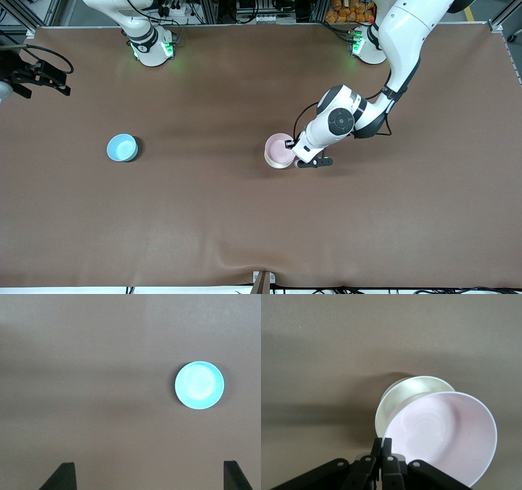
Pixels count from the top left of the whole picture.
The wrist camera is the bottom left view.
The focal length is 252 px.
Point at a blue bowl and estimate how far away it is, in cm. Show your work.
Pixel: (200, 385)
Opposite edges: (174, 385), (224, 385)
Apparent size = 224 - 174 = 50 px
Physical size ≈ 12.5 cm
Distance = focal length · physical size / apparent size = 252 · 12.5 / 50 = 63.0 cm
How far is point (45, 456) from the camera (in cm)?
70.0
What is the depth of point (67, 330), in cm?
64.6
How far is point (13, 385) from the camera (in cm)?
67.2
